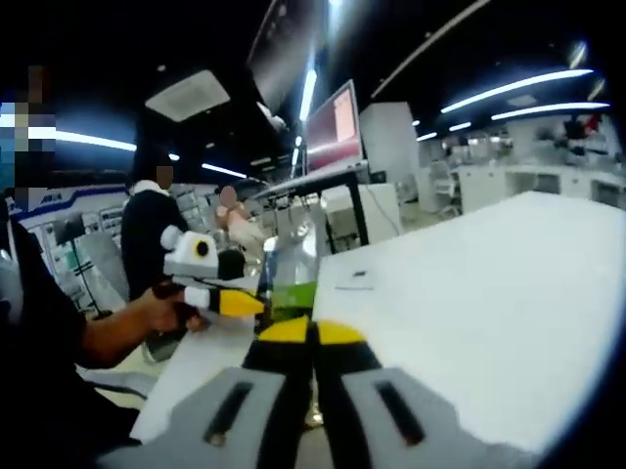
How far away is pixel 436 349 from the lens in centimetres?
13.7

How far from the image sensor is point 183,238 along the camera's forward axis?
253mm

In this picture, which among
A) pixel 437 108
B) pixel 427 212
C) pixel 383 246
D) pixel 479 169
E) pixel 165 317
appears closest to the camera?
pixel 165 317

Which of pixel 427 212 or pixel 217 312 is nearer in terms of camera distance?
pixel 217 312

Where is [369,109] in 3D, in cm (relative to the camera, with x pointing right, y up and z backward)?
(129.9, 276.6, -398.2)

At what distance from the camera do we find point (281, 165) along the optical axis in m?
5.197

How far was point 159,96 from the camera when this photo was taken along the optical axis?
1548 mm

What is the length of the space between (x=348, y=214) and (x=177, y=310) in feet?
5.937

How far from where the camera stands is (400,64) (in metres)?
2.381

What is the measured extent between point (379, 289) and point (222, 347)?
0.728 ft

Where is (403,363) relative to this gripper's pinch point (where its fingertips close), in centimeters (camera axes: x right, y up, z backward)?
(6.7, -5.9, -0.9)

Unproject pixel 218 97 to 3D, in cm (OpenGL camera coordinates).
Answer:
(-132.5, 189.5, -223.4)

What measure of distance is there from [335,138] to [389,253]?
0.385 meters

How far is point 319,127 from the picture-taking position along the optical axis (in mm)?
664

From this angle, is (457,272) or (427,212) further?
(427,212)

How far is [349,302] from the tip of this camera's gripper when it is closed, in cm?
14.0

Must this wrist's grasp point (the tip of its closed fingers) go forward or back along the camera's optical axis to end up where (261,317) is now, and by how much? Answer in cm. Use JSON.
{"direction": "forward", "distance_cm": 6.9}

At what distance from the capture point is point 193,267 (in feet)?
0.817

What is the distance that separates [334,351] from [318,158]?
0.684m

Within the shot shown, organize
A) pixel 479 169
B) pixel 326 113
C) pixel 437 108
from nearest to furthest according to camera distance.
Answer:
pixel 326 113, pixel 479 169, pixel 437 108

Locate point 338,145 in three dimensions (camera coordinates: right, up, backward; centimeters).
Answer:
(7.8, 25.1, -56.2)

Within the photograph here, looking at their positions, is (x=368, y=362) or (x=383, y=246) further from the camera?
(x=383, y=246)

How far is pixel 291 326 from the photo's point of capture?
110 millimetres

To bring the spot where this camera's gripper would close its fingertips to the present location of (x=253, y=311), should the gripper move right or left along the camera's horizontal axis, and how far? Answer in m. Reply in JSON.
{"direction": "left", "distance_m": 0.072}

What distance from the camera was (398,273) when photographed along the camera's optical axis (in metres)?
0.295

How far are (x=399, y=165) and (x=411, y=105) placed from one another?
194.0 centimetres

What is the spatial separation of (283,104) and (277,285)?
2.638 ft
